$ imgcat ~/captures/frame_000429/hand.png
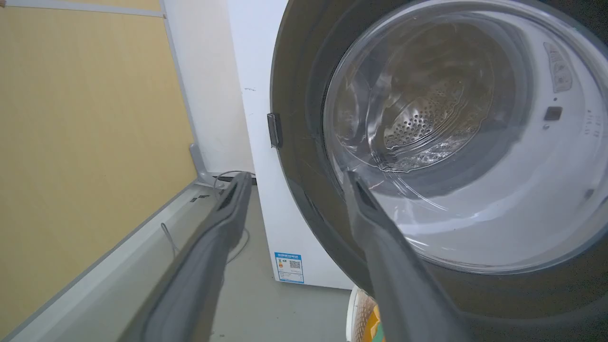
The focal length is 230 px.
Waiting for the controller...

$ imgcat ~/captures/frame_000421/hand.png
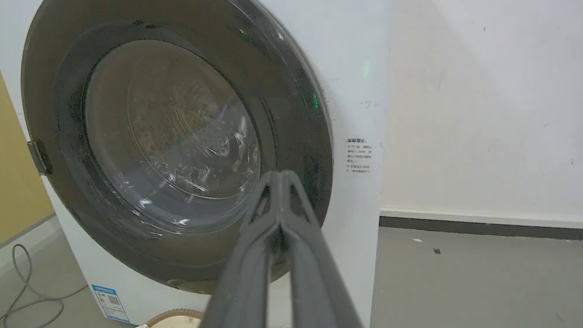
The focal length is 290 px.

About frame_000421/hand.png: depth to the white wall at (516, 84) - 29 in.
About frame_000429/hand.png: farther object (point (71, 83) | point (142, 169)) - Point (142, 169).
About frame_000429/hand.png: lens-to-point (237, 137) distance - 43 in.
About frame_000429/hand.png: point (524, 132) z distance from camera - 14 in.
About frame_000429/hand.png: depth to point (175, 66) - 38 in.
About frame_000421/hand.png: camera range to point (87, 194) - 19 in.
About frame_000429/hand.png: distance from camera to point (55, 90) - 22 in.
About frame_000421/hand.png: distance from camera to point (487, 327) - 26 in.
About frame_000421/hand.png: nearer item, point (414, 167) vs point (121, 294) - Point (121, 294).
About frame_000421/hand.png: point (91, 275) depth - 24 in.
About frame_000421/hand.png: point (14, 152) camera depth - 36 in.
